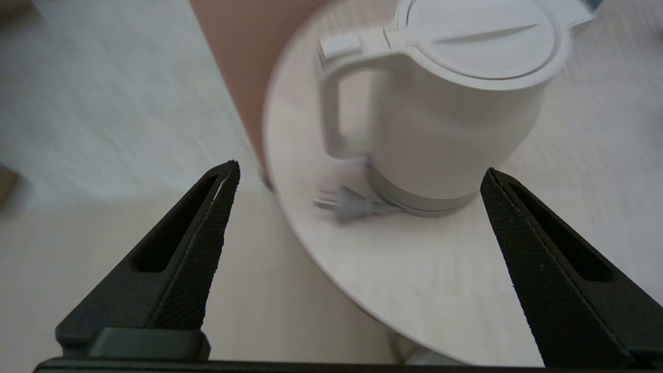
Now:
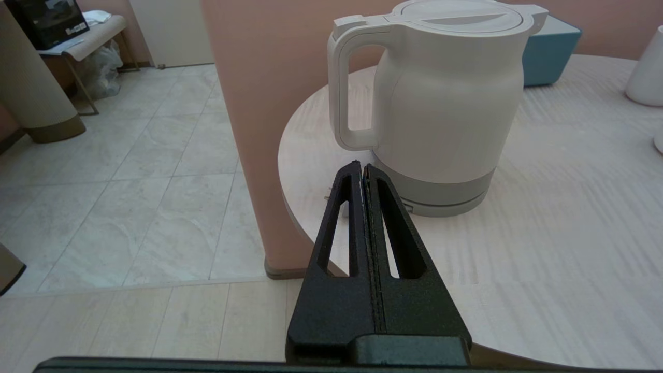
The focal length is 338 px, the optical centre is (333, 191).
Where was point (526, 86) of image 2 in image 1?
hidden
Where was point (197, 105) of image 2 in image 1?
out of view
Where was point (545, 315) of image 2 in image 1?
[513, 328]
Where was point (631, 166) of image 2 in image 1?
[639, 147]
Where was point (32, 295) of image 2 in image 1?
[42, 206]
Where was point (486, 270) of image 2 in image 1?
[467, 280]
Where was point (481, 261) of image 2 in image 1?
[465, 271]
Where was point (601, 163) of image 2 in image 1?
[608, 144]
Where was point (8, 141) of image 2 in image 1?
out of view
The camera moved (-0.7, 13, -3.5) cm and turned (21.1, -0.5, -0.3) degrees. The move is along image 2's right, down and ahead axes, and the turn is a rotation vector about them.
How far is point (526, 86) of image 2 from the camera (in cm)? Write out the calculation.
In image 1: hidden, so can't triangulate
Estimated depth ≈ 57.8 cm
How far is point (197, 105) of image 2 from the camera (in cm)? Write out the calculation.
In image 1: out of view, so can't triangulate
Estimated depth ≈ 219.1 cm
